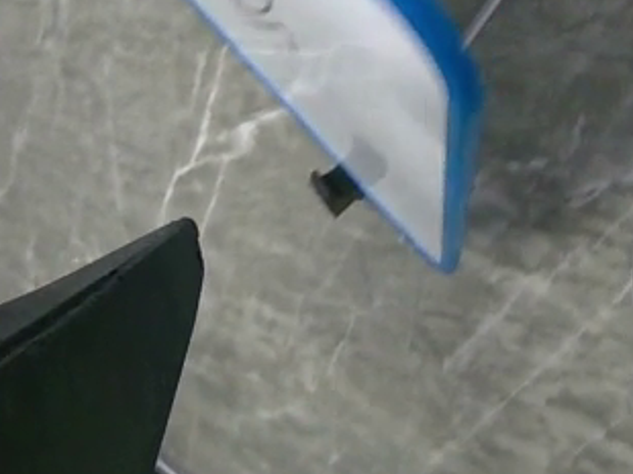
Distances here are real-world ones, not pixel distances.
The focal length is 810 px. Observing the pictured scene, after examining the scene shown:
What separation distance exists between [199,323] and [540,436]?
0.223m

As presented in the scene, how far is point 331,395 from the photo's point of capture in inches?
17.23

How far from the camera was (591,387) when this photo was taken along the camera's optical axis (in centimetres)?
32.2

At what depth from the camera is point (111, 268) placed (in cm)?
12.3

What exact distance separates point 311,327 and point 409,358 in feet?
0.204

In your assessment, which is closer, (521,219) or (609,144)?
(609,144)

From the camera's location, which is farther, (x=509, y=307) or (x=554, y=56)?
(x=509, y=307)

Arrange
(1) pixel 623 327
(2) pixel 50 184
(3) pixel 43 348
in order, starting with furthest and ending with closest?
1. (2) pixel 50 184
2. (1) pixel 623 327
3. (3) pixel 43 348

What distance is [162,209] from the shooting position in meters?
0.480

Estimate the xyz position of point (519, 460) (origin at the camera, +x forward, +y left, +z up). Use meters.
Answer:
(0.364, -0.092, -0.100)

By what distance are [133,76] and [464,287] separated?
0.731ft

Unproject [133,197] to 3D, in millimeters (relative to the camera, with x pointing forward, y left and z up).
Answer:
(495, 106, 25)

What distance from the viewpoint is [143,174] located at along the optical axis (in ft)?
1.573

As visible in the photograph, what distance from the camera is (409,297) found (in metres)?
0.373

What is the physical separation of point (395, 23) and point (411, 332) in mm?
264

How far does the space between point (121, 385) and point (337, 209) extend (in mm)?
235

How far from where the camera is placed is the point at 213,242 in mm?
458

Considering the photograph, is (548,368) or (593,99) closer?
(593,99)

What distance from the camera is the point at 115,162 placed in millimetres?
495

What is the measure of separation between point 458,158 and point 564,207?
145 mm

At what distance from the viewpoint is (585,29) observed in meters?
0.267

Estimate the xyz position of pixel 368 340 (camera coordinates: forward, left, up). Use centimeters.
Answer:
(40.2, -2.6, -5.0)

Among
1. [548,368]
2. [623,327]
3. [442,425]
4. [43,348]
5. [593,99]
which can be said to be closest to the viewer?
[43,348]
